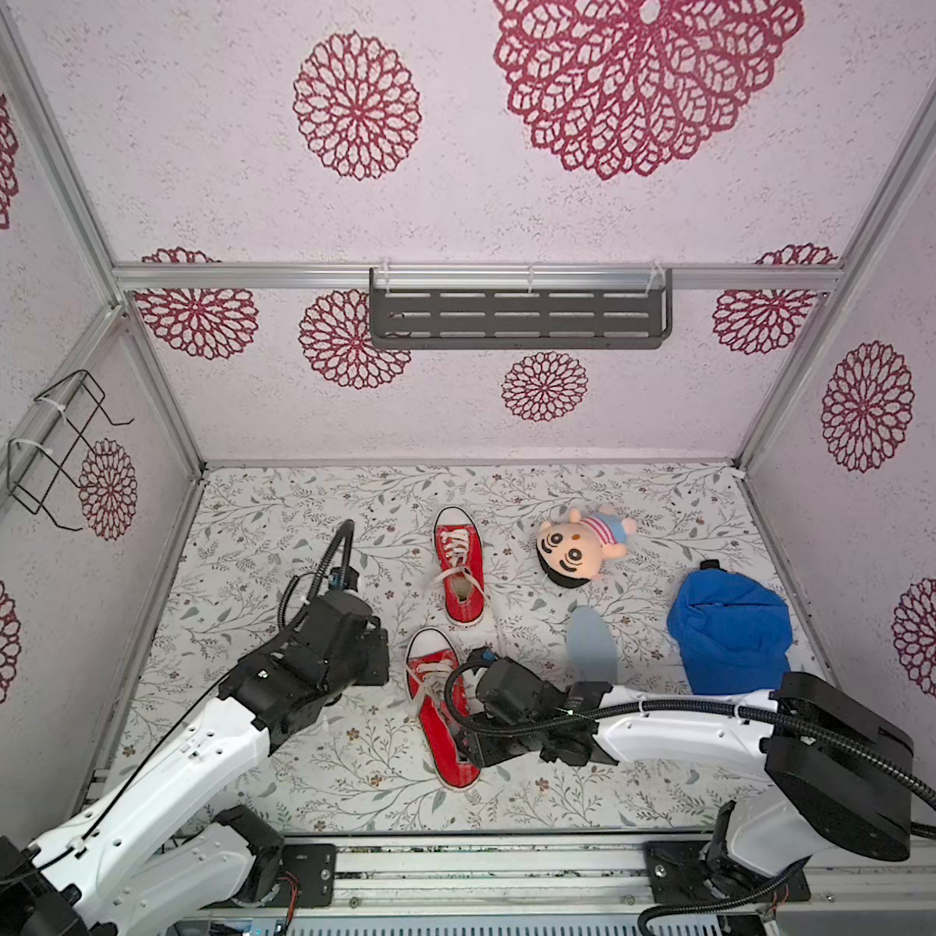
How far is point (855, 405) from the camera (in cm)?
96.3
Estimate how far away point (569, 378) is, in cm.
114.0
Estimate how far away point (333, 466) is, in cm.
124.1
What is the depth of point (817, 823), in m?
0.47
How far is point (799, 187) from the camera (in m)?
0.86
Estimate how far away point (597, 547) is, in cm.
101.5
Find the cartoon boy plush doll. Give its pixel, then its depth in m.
(572, 551), 0.992 m
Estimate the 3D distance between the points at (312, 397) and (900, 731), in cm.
101.7
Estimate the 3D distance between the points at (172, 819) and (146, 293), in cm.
85.4
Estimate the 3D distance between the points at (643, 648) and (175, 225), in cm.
100.5
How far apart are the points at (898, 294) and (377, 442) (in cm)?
92.3
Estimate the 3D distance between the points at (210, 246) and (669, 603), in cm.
96.3
